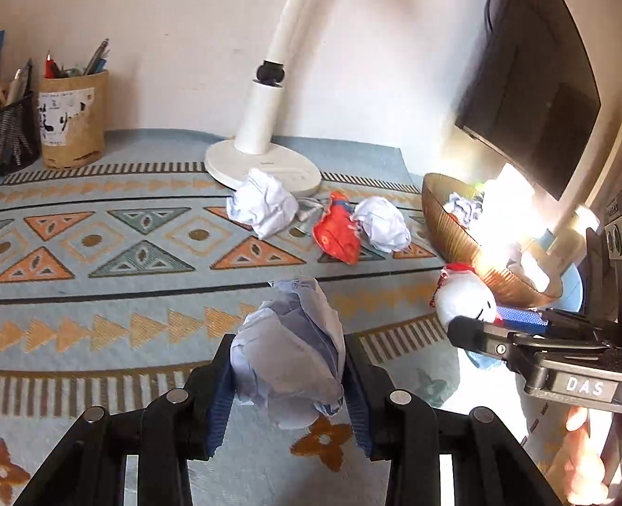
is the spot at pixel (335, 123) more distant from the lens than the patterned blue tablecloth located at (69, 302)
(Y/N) Y
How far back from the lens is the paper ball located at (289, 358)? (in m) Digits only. 0.08
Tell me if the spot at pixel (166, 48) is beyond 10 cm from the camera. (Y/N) Y
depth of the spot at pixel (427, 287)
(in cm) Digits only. 30
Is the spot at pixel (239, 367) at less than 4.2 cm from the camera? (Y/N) N
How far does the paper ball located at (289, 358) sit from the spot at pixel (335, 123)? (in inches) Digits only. 19
